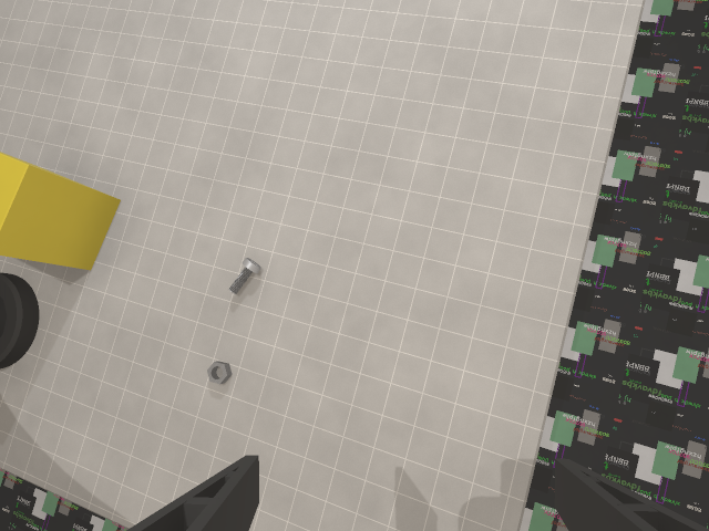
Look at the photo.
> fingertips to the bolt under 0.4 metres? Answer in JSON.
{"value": true}
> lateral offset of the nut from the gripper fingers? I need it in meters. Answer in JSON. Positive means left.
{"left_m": 0.137}
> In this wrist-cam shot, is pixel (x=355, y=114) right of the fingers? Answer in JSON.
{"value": false}
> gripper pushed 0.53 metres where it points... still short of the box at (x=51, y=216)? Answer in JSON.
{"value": false}
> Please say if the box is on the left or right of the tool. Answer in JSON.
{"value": "left"}
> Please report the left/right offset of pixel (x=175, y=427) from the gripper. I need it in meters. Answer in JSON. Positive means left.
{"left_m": 0.171}
